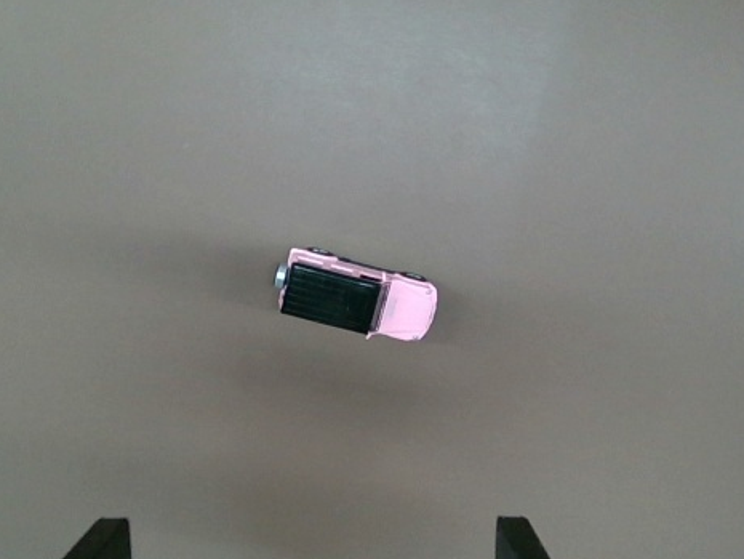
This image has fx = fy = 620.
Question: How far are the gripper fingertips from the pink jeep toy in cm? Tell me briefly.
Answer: Estimated at 32cm.

